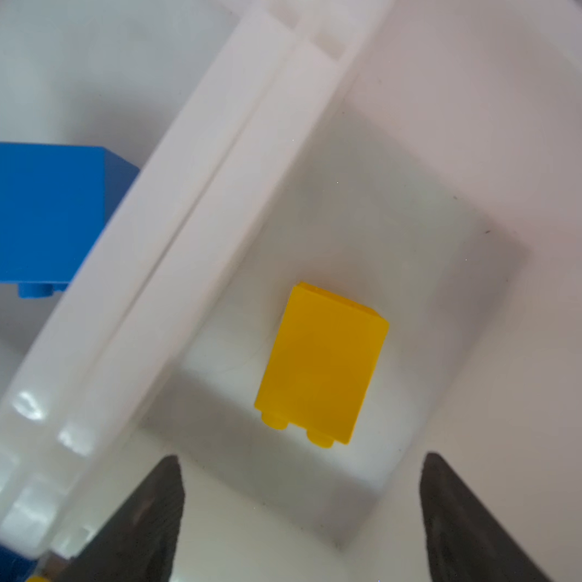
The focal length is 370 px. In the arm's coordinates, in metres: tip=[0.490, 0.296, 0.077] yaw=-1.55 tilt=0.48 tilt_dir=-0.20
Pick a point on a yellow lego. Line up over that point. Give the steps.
Yellow lego: at (330, 334)
Where the gripper would land: (282, 403)
Offset right in the image ≈ 0.013 m
Offset up in the image ≈ 0.032 m
Image right, in the arm's axes = (cos(yaw), sin(yaw)) = (cos(-1.55), sin(-1.55)) = (0.021, -1.000)
Image up, in the arm's axes = (-sin(yaw), cos(yaw)) = (1.000, 0.021)
Move = offset right * image right + offset up * image up = 0.013 * (0.021, -1.000) + 0.032 * (1.000, 0.021) = (0.032, -0.012) m
Goal = tip + move = (0.490, 0.296) + (0.032, -0.012) = (0.522, 0.284) m
Distance to move = sqrt(0.032^2 + (-0.012)^2) = 0.034 m
Lined up before moving (within 0.02 m)? 0.034 >= 0.02, so no
